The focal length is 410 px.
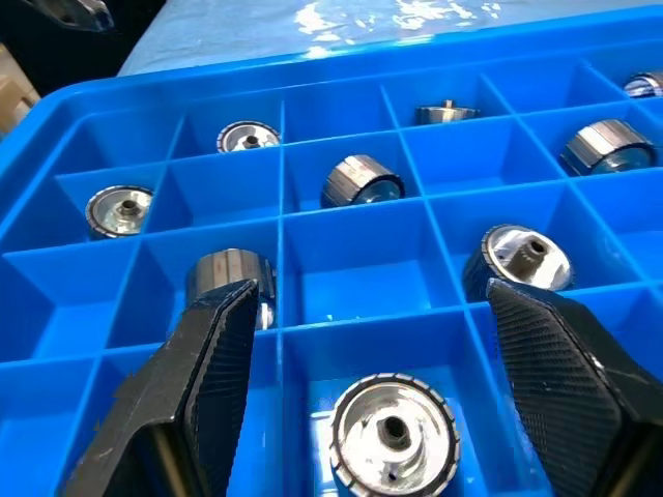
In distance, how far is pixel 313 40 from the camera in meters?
0.361

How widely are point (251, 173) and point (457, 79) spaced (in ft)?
0.389

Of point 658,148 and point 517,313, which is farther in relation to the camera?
point 658,148

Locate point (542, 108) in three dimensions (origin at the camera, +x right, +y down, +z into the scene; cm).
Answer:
(11.8, -7.7, 21.9)

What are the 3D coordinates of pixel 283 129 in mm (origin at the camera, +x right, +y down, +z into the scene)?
(-19, -58, 197)

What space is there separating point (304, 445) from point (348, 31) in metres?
0.354

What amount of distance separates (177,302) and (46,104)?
0.124 metres

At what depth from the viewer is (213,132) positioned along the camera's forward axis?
0.720ft

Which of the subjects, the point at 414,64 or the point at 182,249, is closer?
the point at 182,249

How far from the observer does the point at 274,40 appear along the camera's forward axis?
1.209 feet

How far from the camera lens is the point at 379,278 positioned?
0.549 feet

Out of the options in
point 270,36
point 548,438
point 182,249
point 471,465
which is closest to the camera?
point 548,438

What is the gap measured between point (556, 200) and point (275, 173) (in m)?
0.118

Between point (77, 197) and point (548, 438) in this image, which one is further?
point (77, 197)

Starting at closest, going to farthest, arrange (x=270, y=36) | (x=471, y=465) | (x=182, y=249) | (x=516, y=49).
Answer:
(x=471, y=465), (x=182, y=249), (x=516, y=49), (x=270, y=36)

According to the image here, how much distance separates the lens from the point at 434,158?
191mm

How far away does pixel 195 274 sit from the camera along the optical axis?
0.487 ft

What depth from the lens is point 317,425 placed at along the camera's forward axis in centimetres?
13.1

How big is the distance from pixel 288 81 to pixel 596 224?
0.152 m

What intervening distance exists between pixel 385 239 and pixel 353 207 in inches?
0.83

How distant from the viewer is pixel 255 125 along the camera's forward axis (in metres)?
0.207

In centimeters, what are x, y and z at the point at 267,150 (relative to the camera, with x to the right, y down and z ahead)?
(-2.5, -4.4, 18.3)

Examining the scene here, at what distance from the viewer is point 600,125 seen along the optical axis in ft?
0.569
